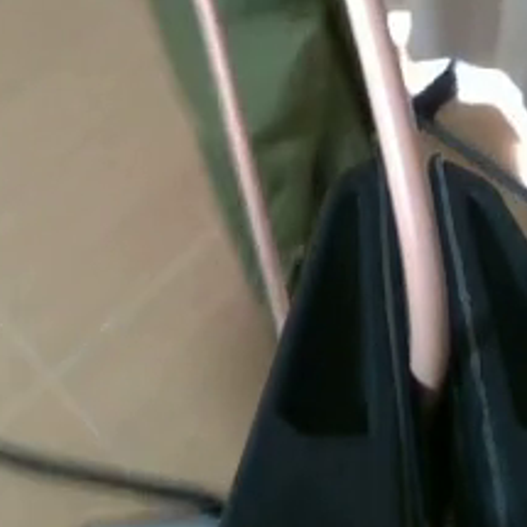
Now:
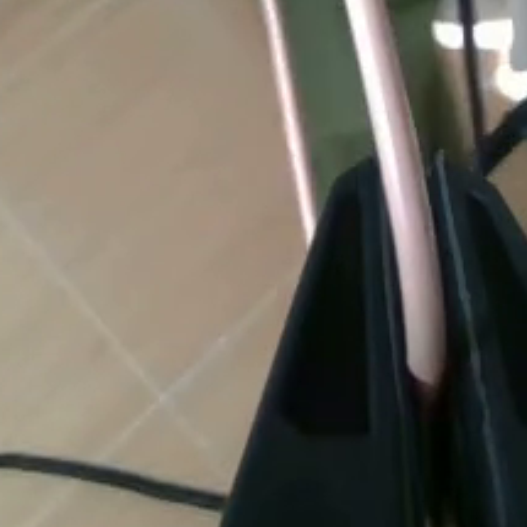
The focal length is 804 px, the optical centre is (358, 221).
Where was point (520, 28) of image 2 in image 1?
[419, 20]
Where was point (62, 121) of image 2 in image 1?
out of view
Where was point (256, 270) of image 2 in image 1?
[150, 250]
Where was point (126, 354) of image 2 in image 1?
[12, 330]
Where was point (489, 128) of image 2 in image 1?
hidden
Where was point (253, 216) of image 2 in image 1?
[150, 196]
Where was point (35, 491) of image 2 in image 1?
out of view
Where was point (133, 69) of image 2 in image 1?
[33, 43]
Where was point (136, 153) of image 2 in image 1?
[32, 128]
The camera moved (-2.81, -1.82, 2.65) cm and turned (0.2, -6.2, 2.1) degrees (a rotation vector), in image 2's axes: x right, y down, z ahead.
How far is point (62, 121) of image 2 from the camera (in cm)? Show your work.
Match in image 1: out of view, so can't triangulate
Depth ≈ 158.1 cm
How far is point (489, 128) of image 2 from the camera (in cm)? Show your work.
Match in image 1: hidden, so can't triangulate
Depth ≈ 131.0 cm
